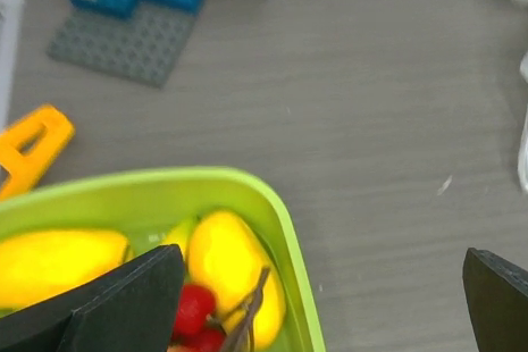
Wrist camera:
If I wanted my jaws lined up with the yellow fruit near <228, 257>, how far would I slide sideways in mm? Digits only. Count right as positive.
Answer:
-77
What's the camera depth reading for the yellow fruit near <228, 257> in mm? Digits only.
Answer:
389
